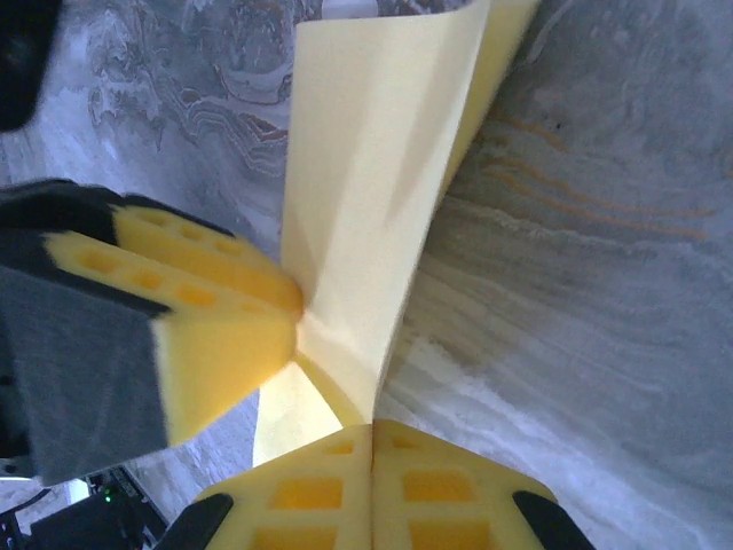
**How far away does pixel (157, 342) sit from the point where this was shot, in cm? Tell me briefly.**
Somewhere near 9.6 cm.

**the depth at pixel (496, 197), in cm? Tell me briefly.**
Pixel (496, 197) sits about 9.8 cm away.

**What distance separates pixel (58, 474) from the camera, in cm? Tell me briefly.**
Estimated at 10.6 cm.

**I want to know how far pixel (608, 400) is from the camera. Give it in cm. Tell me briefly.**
The depth is 9.0 cm.

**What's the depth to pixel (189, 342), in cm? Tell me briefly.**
Roughly 9.9 cm from the viewpoint.

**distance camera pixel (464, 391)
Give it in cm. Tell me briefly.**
The camera is 11.4 cm from pixel (464, 391).

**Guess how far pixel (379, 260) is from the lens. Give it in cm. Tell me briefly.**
It's roughly 12.1 cm from the lens.

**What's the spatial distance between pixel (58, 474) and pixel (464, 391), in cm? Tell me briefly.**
My estimate is 10.1 cm.

